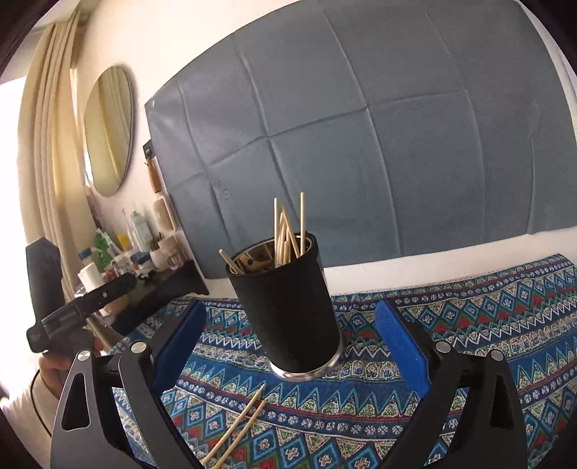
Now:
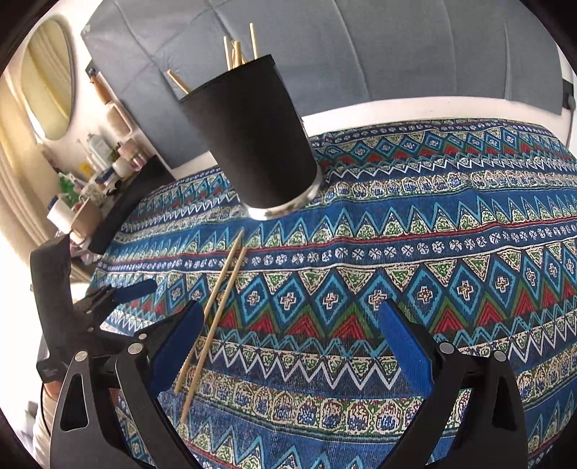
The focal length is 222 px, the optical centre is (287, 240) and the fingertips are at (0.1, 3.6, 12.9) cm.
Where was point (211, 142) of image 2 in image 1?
[250, 317]
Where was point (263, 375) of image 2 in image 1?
out of view
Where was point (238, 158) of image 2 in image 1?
[272, 332]
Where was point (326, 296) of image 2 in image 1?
[322, 456]
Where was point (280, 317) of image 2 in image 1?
[283, 463]
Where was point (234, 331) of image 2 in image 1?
[242, 463]
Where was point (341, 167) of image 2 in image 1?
[361, 343]
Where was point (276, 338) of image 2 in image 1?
out of view
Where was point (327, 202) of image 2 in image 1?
[341, 378]
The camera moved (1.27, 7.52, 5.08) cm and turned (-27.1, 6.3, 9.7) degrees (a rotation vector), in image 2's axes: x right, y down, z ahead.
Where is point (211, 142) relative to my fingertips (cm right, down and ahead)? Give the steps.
Match in image 1: (250, 317)
Lens distortion: too large to triangulate
Depth ≈ 19.8 cm
Right of the camera ≈ -7.6 cm
Down from the camera ≈ -9.9 cm
Offset = (right, down, depth) - fingertips = (-7.6, -9.9, 19.8) - (0.1, 3.6, 12.9) = (-7.7, -13.5, 6.9) cm
Would the fingertips close on that exact spot? no
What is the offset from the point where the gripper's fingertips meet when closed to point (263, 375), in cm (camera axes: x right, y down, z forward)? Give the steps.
Match in image 1: out of view, so can't triangulate
Depth ≈ 14.7 cm
Right of the camera ≈ -1.9 cm
Down from the camera ≈ 10.3 cm
Offset = (right, down, depth) - fingertips = (-1.9, 10.3, 14.7) - (0.1, 3.6, 12.9) = (-2.0, 6.7, 1.8) cm
Would the fingertips close on that exact spot? no
